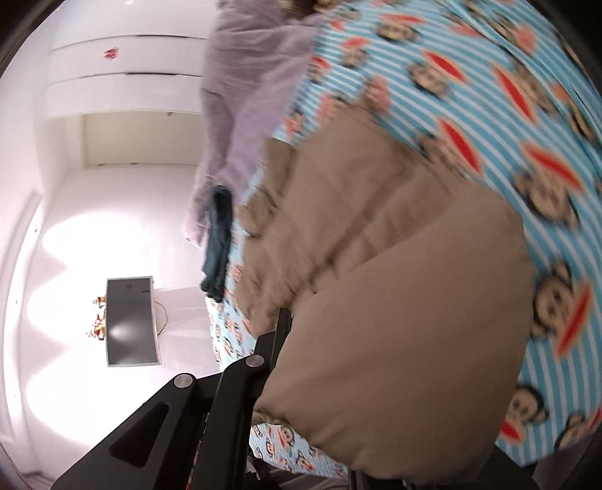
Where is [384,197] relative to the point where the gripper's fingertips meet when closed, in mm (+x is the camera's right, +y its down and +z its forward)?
(98, -102, 106)

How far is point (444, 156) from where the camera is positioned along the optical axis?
0.195 m

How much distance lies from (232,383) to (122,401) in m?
1.794

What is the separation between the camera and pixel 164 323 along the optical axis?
1.587 m

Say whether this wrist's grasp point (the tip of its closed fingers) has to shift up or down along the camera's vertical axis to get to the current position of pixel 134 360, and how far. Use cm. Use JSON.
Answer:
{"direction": "down", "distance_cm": 69.0}

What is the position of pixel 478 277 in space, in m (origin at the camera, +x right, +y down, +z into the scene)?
(0.072, 0.008, 0.069)

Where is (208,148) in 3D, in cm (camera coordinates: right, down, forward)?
(-39.8, -50.2, 93.2)

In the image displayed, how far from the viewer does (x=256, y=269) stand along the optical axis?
0.491 meters

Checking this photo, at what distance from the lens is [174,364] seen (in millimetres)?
1437

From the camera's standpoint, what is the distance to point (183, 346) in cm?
155.8

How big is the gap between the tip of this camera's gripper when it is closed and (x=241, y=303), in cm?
47.2

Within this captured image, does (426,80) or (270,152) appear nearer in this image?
(426,80)

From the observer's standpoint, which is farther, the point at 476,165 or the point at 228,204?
the point at 228,204

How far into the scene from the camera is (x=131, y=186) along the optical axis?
2.130m

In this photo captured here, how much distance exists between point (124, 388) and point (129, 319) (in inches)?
21.34

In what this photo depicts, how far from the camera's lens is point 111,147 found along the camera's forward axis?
6.240 feet

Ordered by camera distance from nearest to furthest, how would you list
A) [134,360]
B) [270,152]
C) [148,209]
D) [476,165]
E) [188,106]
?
[476,165] → [270,152] → [134,360] → [188,106] → [148,209]

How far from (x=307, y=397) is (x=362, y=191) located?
238 millimetres

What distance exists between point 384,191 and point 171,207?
253.8 cm

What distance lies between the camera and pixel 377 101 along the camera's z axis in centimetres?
26.6

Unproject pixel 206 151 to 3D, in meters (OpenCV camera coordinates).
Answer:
(-0.423, -0.506, 0.973)

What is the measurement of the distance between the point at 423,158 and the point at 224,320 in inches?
33.87

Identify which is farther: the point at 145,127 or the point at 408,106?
the point at 145,127

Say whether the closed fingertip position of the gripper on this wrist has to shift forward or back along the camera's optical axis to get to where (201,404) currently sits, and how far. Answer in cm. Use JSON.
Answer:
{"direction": "back", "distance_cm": 6.2}

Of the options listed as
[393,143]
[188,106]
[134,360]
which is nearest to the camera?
[393,143]

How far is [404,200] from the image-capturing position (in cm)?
21.8

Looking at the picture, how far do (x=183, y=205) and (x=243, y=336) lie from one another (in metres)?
2.139
